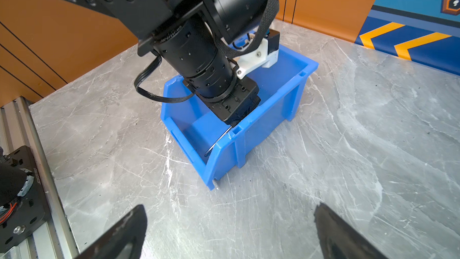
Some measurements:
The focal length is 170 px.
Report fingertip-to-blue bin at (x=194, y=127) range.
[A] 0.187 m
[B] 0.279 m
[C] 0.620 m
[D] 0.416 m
B

